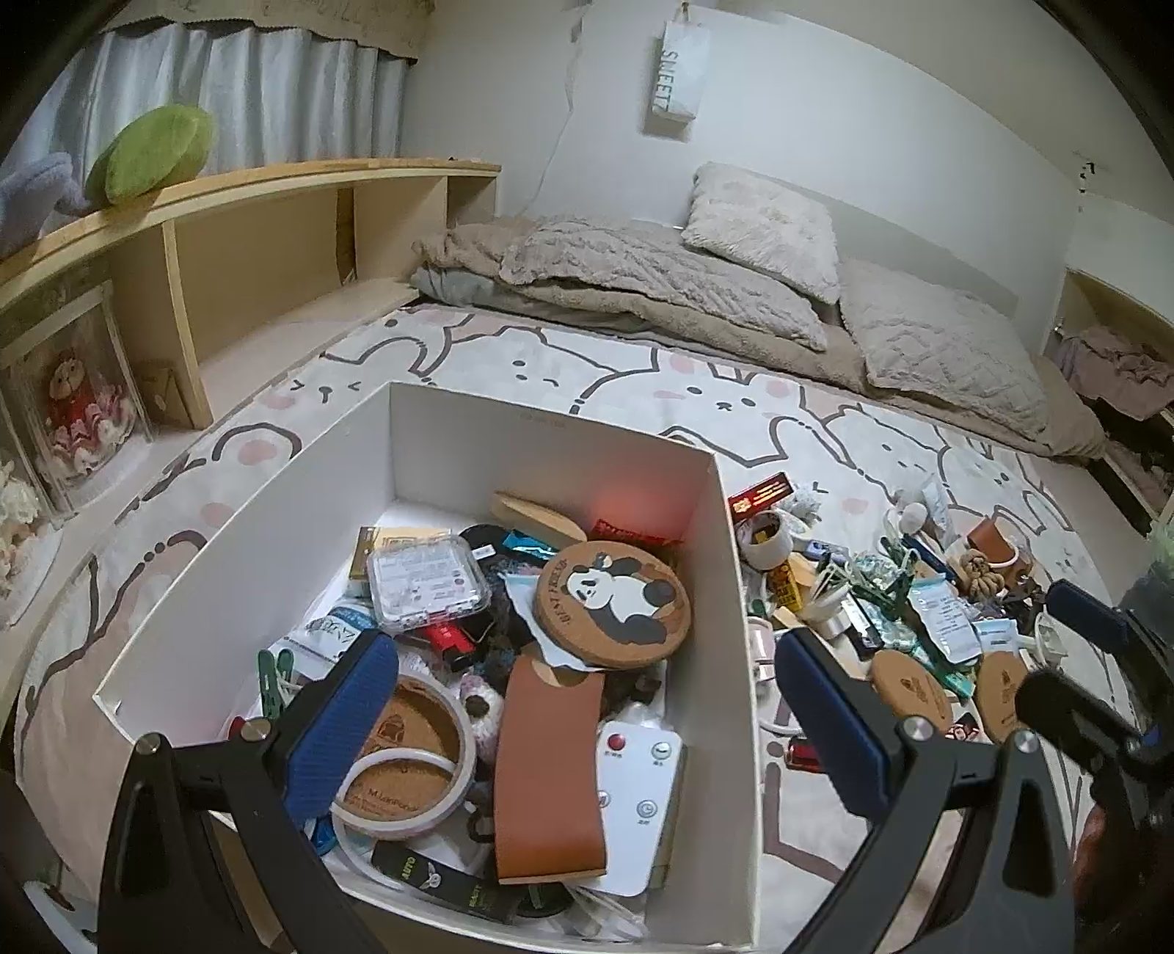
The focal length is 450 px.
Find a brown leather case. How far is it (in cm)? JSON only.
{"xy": [548, 823], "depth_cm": 15.1}
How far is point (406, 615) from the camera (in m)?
0.250
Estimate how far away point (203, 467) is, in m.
0.344
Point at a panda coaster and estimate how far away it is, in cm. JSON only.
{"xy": [609, 601], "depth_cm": 27.0}
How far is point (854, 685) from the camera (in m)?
0.079
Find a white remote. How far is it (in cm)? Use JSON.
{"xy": [637, 759], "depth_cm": 18.7}
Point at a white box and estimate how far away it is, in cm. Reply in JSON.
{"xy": [417, 455], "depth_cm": 35.9}
